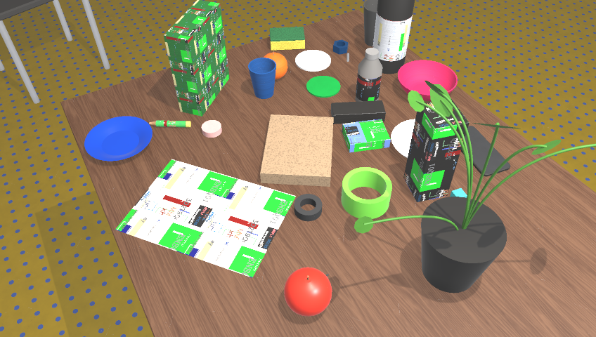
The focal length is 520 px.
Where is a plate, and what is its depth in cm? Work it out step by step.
Location: (118, 138)
Edge pixels: (85, 148), (151, 129)
Apparent span = √((151 − 85)² + (148 − 129)²) = 69 px
True span ≈ 14.9 cm
Distance = focal length × true span / apparent span = 520 × 14.9 / 69 = 112.3 cm
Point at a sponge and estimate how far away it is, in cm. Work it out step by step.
Location: (287, 38)
Edge pixels: (270, 39), (304, 37)
Apparent span = √((304 − 270)² + (39 − 37)²) = 34 px
True span ≈ 9.5 cm
Distance = focal length × true span / apparent span = 520 × 9.5 / 34 = 145.3 cm
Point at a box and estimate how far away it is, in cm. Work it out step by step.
Location: (197, 56)
Edge pixels: (190, 8), (203, 113)
Apparent span = √((203 − 190)² + (113 − 8)²) = 106 px
True span ≈ 24.3 cm
Distance = focal length × true span / apparent span = 520 × 24.3 / 106 = 119.2 cm
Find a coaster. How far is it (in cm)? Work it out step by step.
Location: (323, 86)
Edge pixels: (306, 86), (339, 86)
Apparent span = 339 − 306 = 33 px
True span ≈ 8.4 cm
Distance = focal length × true span / apparent span = 520 × 8.4 / 33 = 132.4 cm
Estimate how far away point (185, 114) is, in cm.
125.4
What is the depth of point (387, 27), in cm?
126.7
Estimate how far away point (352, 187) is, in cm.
107.4
